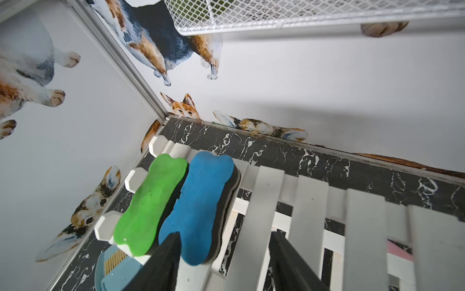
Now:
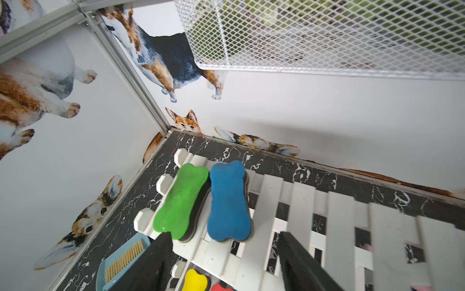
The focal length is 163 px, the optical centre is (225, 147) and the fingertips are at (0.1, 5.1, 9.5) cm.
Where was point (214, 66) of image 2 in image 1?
[197, 29]
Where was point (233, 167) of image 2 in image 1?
[218, 158]
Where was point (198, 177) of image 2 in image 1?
[174, 172]
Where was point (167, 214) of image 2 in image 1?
[132, 221]
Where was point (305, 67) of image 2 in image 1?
[313, 16]
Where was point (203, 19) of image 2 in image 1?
out of view
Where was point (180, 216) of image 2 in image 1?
[147, 223]
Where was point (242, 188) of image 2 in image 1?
[220, 189]
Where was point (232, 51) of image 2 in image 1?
[218, 9]
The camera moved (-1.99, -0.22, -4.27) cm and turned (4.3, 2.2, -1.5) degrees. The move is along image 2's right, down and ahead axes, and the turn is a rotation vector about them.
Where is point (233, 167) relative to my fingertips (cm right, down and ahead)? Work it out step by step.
In image 1: (218, 158)
Lens distortion: small
With the camera's turn undone = (218, 158) rotated by (-4.3, -2.2, 1.5) degrees = (211, 170)
Shift in x = 211 - 233 = -22 px
Pixels from centre = 211 - 225 = -14 px
Depth = (focal length × move right - pixels from centre × move ahead) / shift = (163 × (-1.99) - (-14) × (-4.27)) / (-22) = (-324.37 - 59.78) / (-22) = -384.15 / (-22) = 17.5 cm
Right of the camera ≈ 0.9 cm
Down from the camera ≈ 2.0 cm
From the fingertips = (right, down, depth) - fingertips = (0.9, 2.0, 17.5) - (0.1, 5.1, 9.5) = (0.8, -3.1, 8.0) cm
Between the fingers? no
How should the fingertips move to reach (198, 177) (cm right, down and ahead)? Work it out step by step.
In image 1: (174, 172)
Lens distortion: small
With the camera's turn undone = (174, 172) rotated by (-4.3, -2.2, 1.5) degrees = (165, 184)
Shift in x = 165 - 198 = -33 px
Pixels from centre = 165 - 225 = -60 px
Depth = (focal length × move right - pixels from centre × move ahead) / shift = (163 × (-1.99) - (-60) × (-4.27)) / (-33) = (-324.37 - 256.2) / (-33) = -580.57 / (-33) = 17.6 cm
Right of the camera ≈ -3.0 cm
Down from the camera ≈ 3.0 cm
From the fingertips = (right, down, depth) - fingertips = (-3.0, 3.0, 17.6) - (0.1, 5.1, 9.5) = (-3.1, -2.1, 8.1) cm
Between the fingers? no
